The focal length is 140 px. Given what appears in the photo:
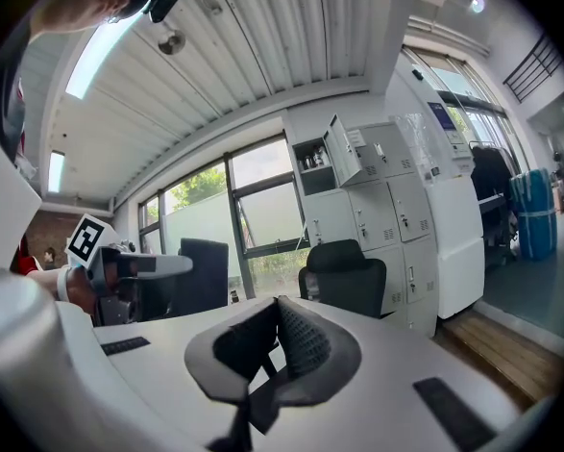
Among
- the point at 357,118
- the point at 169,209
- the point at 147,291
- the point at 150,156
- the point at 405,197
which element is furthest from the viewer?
the point at 169,209

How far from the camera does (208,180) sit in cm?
213.2

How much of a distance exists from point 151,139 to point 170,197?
113.7cm

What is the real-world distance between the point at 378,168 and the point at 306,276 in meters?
0.909

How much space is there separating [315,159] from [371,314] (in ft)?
3.751

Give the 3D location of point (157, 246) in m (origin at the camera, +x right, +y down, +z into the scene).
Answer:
(-2.551, 0.428, 2.401)

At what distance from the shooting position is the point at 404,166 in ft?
2.810

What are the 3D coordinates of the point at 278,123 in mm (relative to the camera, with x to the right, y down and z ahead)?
(-40, -1356, 1697)

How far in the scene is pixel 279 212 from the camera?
6.249 feet

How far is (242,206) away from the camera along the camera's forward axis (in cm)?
201.7

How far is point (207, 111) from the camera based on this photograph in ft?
4.933

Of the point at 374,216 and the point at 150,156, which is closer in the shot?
the point at 374,216

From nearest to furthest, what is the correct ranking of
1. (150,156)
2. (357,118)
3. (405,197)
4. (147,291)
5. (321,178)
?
(147,291) → (405,197) → (321,178) → (357,118) → (150,156)

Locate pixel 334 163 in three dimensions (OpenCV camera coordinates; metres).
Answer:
(0.380, -0.442, 0.969)

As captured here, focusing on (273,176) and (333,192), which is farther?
(273,176)

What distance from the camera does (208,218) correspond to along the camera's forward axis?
208.2cm

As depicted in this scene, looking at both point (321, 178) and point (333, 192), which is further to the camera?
point (321, 178)

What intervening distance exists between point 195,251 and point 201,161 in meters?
2.462

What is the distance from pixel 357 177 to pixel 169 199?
10.087ft

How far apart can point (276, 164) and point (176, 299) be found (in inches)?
78.82

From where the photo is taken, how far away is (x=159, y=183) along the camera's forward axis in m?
2.223

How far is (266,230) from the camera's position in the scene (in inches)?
76.34

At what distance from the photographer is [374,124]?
918mm
